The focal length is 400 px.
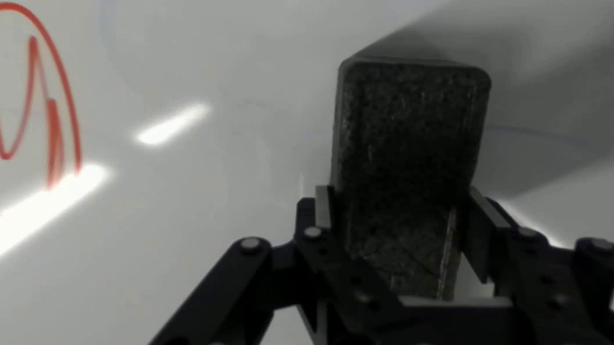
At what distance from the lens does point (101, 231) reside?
0.597ft

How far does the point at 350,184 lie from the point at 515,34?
0.085 metres

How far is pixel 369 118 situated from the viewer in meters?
0.134

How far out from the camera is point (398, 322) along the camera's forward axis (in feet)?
0.271

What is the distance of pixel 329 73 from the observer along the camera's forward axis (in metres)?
0.155

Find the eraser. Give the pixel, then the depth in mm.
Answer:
(408, 143), 137 mm

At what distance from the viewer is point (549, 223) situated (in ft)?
0.566

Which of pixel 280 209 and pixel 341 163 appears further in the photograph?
pixel 280 209

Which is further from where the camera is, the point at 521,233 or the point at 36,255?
the point at 36,255

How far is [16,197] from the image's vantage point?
0.584 feet

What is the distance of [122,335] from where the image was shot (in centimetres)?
20.1

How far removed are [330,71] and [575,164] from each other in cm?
10.9

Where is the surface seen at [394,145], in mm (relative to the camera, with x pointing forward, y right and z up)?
(137, 30, 10)

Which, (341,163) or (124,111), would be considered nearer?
(341,163)

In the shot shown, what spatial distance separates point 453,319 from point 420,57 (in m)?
0.099

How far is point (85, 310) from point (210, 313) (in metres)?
0.138

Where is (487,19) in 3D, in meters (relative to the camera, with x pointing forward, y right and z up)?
(0.146, 0.068, 0.057)

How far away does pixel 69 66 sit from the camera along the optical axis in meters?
0.159
